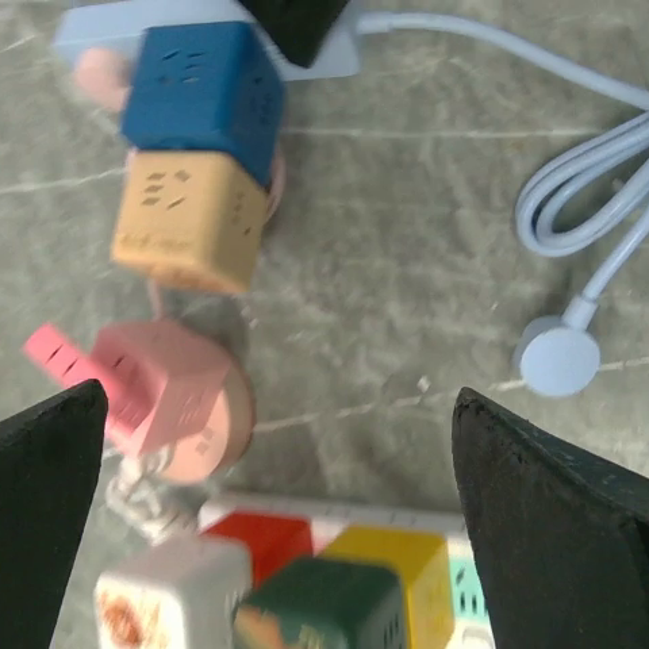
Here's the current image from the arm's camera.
Prompt: Tapping the pink round socket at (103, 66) on its left edge sends it which way, away from the centre or toward the centre of the image?
Response: Toward the centre

Prompt: If the gripper moves left in the camera's view, relative to the dark blue cube at (206, 98) is it heading away from it or toward it?
Response: Toward it

Prompt: To make the dark blue cube at (206, 98) bump the pink round socket by a sideways shove, should the shove go leftward or rightward, as the camera sees it?
Response: Leftward

